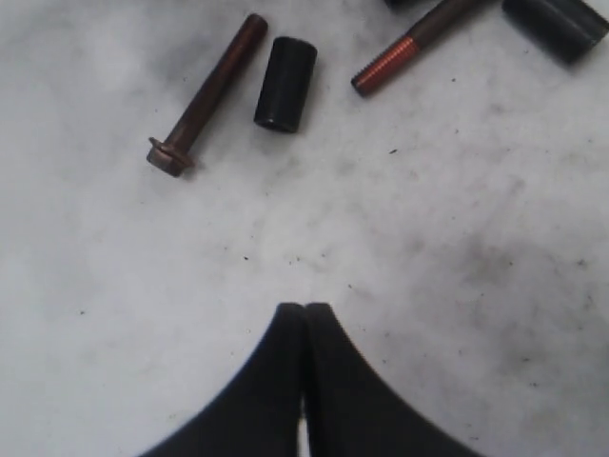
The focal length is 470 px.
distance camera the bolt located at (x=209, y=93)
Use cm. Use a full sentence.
The bolt located at (x=209, y=93) lies at roughly 18.8cm from the camera.
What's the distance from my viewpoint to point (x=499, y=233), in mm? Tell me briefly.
The distance from the camera to point (x=499, y=233) is 173mm.
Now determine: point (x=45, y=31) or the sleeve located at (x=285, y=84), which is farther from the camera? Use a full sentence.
Comparing how far point (x=45, y=31) and the sleeve located at (x=285, y=84) are from the camera, the farther is point (x=45, y=31).
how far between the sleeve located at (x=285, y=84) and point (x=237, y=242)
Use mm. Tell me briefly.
Straight-line distance, the sleeve located at (x=285, y=84) to point (x=237, y=242): 66mm.
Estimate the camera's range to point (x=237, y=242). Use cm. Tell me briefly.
Point (x=237, y=242) sits 19.0cm from the camera.
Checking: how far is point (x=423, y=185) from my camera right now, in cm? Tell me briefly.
Point (x=423, y=185) sits 17.8cm from the camera.
